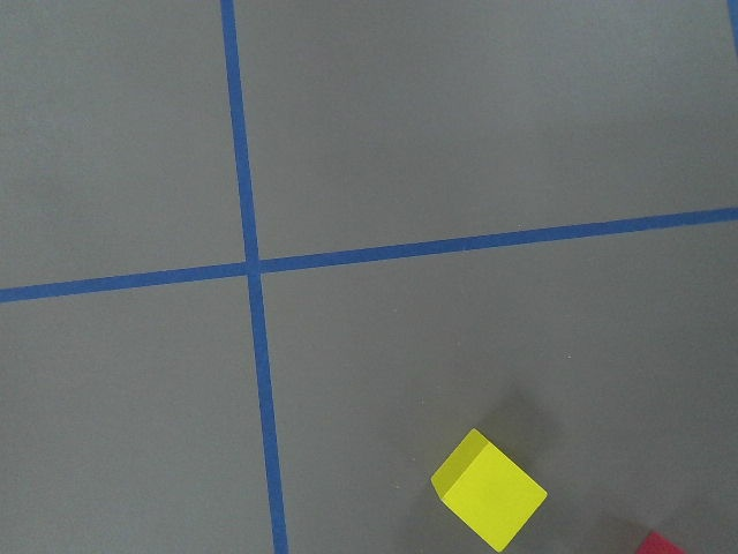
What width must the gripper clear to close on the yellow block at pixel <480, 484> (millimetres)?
about 65mm
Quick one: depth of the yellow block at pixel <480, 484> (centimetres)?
about 34.6cm
